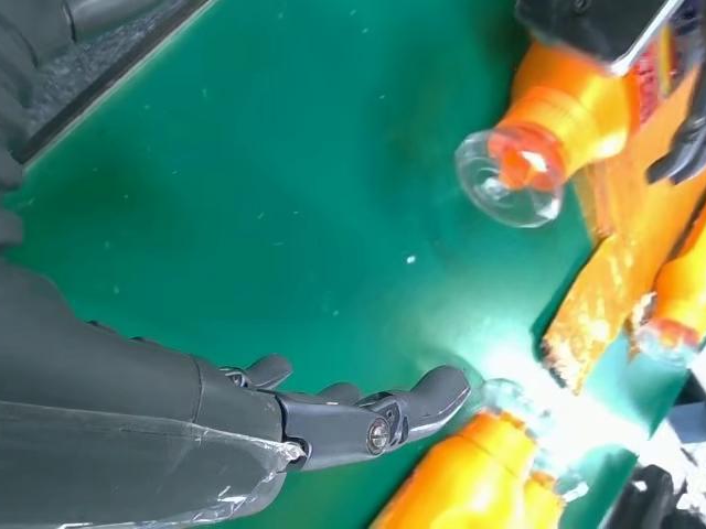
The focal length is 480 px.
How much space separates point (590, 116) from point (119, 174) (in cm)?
22.8

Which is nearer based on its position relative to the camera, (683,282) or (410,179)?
(410,179)

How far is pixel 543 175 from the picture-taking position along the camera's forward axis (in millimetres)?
233

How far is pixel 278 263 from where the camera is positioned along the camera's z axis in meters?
0.224

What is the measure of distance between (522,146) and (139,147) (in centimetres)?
17.2

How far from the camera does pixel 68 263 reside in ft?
0.556

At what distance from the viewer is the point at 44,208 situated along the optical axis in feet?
0.527

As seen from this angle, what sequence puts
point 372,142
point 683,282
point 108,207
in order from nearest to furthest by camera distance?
point 108,207, point 372,142, point 683,282

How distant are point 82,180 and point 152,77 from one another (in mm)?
45

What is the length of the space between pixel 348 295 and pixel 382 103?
10.1cm

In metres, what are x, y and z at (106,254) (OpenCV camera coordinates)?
(-0.093, -0.004, 0.176)

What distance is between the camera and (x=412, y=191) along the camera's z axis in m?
0.266

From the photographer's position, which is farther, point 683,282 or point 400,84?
point 683,282

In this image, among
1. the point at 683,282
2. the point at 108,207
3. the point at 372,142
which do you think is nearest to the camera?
the point at 108,207

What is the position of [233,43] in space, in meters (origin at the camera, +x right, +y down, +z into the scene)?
(-0.047, -0.086, 0.185)

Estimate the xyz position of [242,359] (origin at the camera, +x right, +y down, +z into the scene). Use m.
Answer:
(-0.053, 0.045, 0.225)

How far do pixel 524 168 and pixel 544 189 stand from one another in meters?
0.015

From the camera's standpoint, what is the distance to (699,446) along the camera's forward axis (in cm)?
90.7

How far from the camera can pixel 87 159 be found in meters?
0.164

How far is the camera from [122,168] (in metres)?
0.172

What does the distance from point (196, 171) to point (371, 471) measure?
0.733 feet

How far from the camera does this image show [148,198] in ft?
0.592
